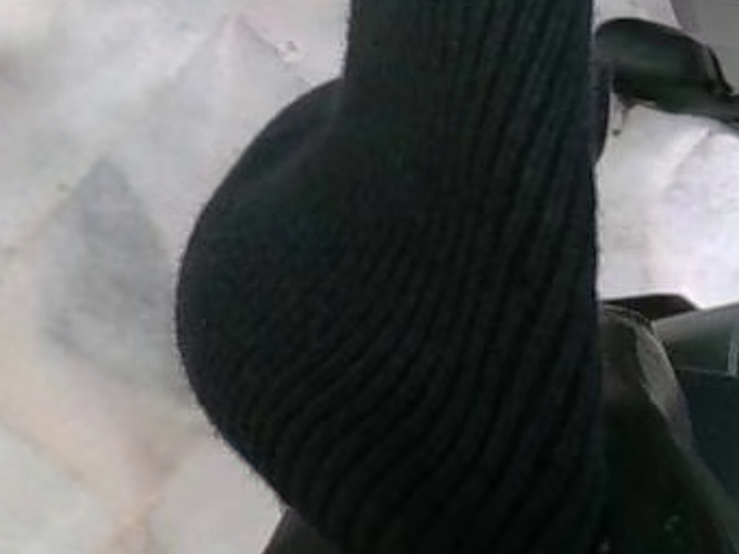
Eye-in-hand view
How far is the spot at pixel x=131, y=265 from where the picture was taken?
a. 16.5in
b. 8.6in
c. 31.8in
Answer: c. 31.8in
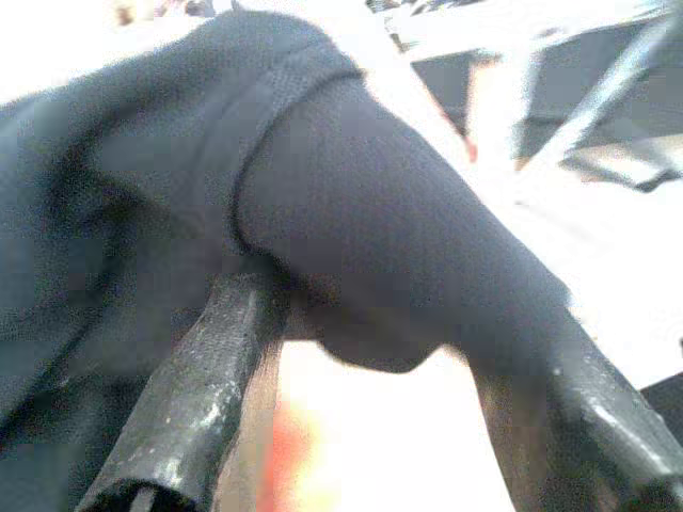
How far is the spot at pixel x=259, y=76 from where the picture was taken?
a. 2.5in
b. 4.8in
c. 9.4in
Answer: a. 2.5in
